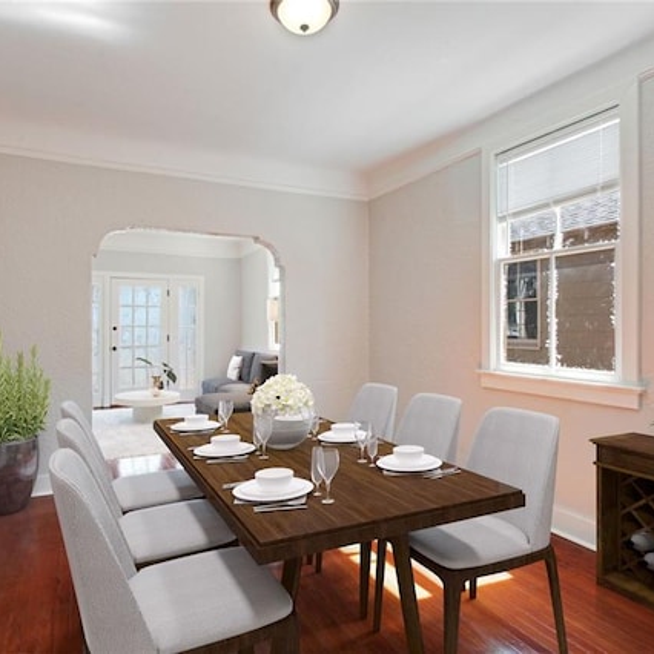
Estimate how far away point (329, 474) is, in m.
1.508
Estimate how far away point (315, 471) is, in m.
1.543
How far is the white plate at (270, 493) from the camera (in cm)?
153.2
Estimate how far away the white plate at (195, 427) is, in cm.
253.5
